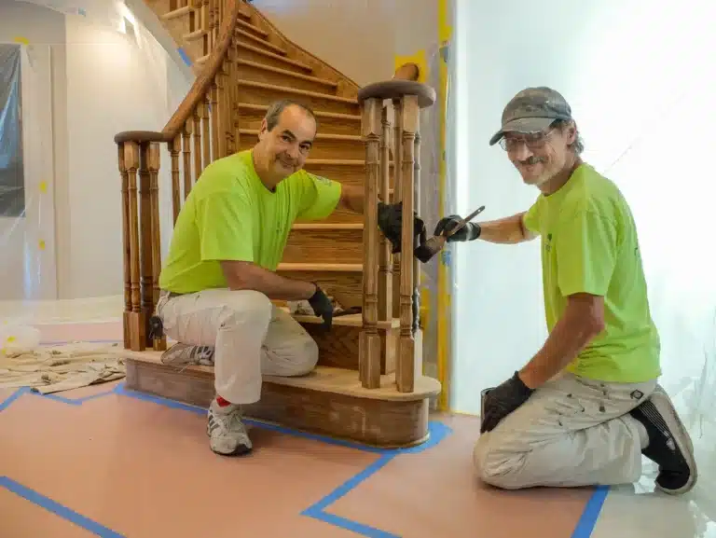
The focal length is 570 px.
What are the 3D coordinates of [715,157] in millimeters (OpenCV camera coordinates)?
(951, -297, 1505)

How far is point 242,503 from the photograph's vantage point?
1.35 m

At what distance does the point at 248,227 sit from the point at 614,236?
1.01 meters

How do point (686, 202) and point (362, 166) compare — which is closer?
point (686, 202)

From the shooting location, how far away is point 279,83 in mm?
3463

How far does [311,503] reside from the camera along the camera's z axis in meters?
1.35

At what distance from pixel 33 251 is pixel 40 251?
0.18ft

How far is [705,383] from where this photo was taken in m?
1.51

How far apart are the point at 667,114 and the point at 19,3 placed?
5205mm

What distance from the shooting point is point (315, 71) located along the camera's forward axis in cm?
372

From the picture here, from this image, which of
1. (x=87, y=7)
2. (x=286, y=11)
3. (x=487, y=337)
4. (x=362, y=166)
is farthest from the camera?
(x=87, y=7)

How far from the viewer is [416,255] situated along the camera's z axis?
1.71 meters

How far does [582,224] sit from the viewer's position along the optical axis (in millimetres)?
1334

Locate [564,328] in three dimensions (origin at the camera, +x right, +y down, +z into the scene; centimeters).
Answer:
(49, 14, 134)

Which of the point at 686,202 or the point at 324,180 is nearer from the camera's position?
the point at 686,202

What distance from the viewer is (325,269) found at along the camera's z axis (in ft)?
7.14

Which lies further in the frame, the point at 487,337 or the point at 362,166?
the point at 362,166

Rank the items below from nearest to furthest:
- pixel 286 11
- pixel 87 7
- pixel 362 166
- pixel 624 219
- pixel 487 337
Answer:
pixel 624 219 < pixel 487 337 < pixel 362 166 < pixel 286 11 < pixel 87 7

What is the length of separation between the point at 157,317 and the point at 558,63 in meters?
1.59

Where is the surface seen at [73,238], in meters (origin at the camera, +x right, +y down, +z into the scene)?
(-2.44, -0.26, 4.84)

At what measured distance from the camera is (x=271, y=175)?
1.82 m

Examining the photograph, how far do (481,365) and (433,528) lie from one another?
836 mm

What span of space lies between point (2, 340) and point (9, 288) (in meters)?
1.63
